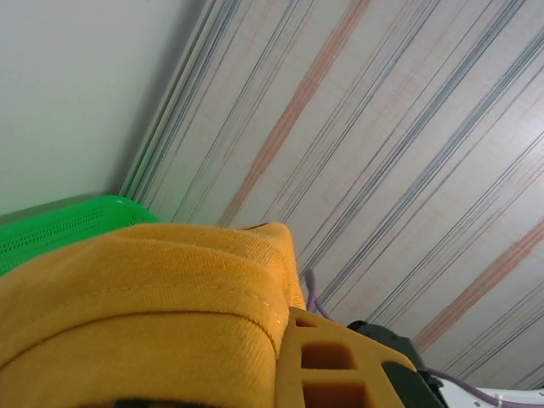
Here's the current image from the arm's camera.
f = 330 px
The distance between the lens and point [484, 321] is 27 inches.
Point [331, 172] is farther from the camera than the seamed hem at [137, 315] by 26 inches.
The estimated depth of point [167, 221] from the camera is 34 inches.
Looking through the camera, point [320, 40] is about 26 inches away.
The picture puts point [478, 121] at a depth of 24 inches.
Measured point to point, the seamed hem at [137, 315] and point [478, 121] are 28 inches apart.
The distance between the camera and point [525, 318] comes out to 26 inches.
